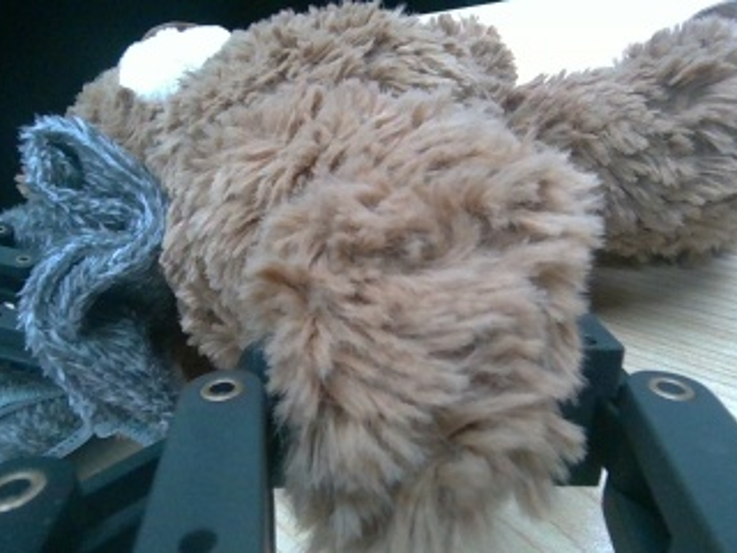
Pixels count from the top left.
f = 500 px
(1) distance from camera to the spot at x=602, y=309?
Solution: 17.3 centimetres.
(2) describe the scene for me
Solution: A fluffy brown stuffed toy fills most of the view, with part of it between the dark gripper fingers. A fuzzy grey-blue piece of fabric sits to its left, and a light wood-grain surface shows on the right. The top left background is dark, while the top right is bright white.
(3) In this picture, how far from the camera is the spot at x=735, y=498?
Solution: 5.1 centimetres.
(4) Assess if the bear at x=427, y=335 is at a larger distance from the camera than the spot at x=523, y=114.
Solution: No.
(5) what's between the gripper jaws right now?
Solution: part of the brown furry plush
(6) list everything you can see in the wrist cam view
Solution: A brown plush toy with a white patch, a fuzzy grey-blue fabric item, dark gripper parts and a light wood-look surface.
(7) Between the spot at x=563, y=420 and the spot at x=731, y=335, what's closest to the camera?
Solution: The spot at x=563, y=420.
